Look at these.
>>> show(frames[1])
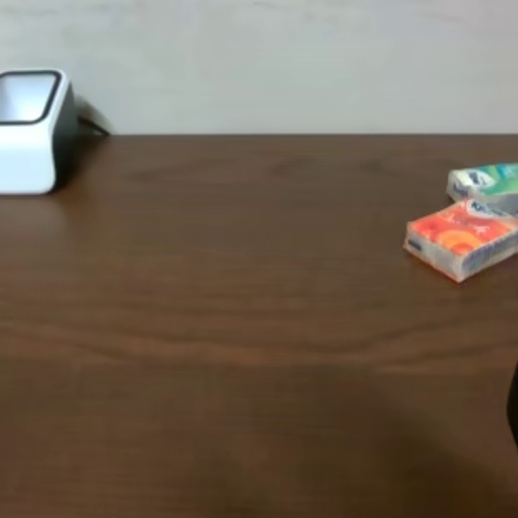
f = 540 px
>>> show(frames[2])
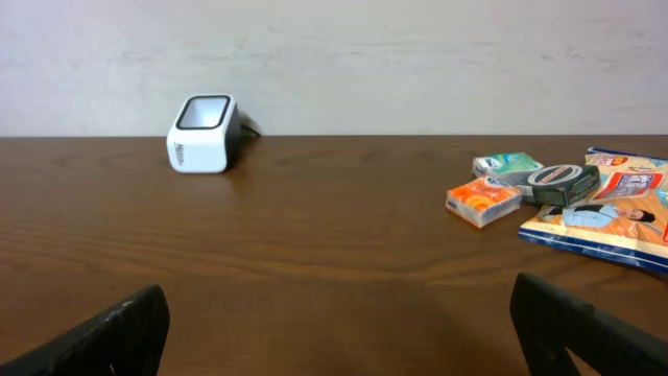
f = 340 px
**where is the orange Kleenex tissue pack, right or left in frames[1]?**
right

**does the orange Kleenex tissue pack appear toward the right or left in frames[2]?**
right

